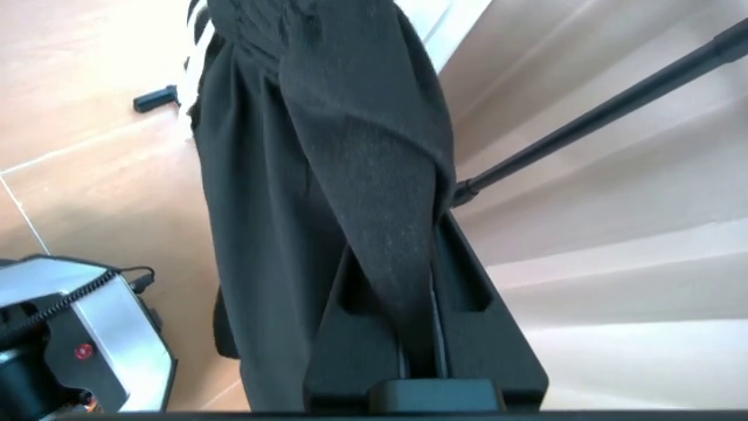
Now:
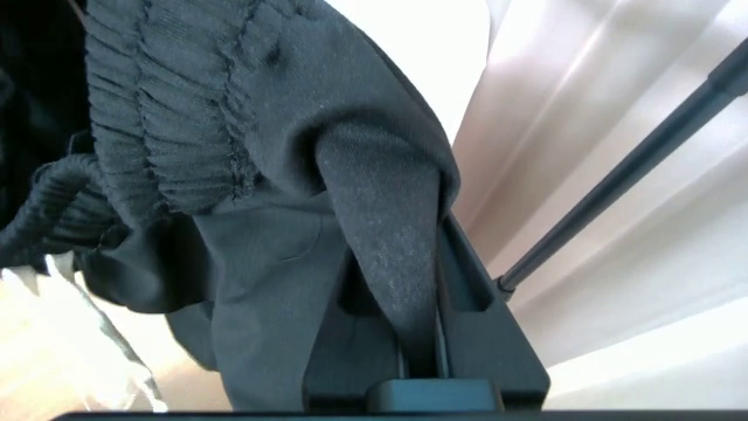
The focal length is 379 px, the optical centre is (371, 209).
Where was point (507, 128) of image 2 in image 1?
[512, 42]
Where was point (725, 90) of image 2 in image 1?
[720, 54]
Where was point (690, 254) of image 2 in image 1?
[622, 192]
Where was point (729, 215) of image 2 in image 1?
[665, 167]
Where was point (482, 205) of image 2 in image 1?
[462, 112]
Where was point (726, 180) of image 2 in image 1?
[675, 137]
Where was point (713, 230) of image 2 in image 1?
[647, 176]
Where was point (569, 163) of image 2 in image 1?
[559, 90]
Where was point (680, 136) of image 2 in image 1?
[671, 83]
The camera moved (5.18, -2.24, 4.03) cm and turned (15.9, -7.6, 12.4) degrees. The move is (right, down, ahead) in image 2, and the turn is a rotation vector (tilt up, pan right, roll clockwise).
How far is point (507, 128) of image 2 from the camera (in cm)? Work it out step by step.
Same point in image 1: (512, 42)
Lens distortion: small
Without the rotation = (512, 42) rotated by (-15.9, 7.6, -12.4) degrees = (529, 121)
Disparity in x = 529 − 507 = 22 px
Pixels from centre = 529 − 371 = 158 px
Depth = (focal length × move right − pixels from centre × move ahead) ÷ disparity = (379 × 5.18 − 158 × 4.03) ÷ 22 = (1963.22 − 636.74) ÷ 22 = 1326.48 ÷ 22 = 60.3 cm
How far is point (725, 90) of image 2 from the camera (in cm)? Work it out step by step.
Same point in image 1: (720, 54)
Lens distortion: too large to triangulate
Estimated depth ≈ 18.4 cm
